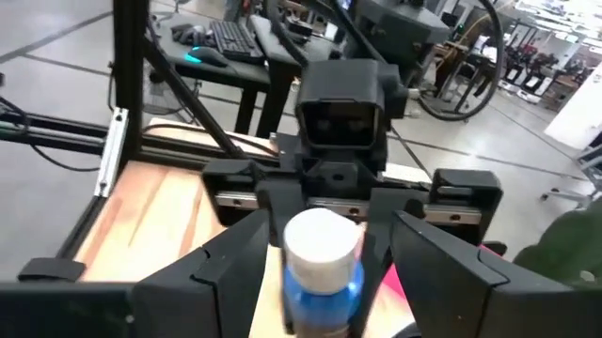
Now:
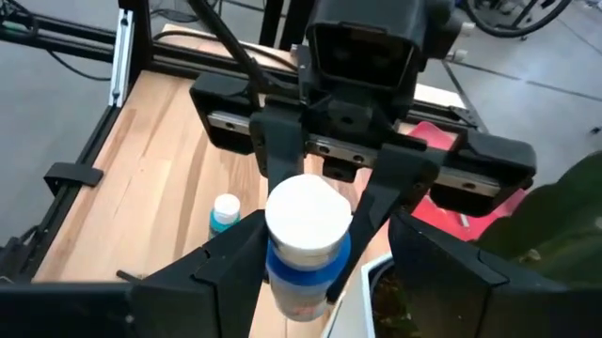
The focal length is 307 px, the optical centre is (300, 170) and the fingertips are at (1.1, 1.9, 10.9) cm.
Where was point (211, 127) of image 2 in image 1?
[218, 206]
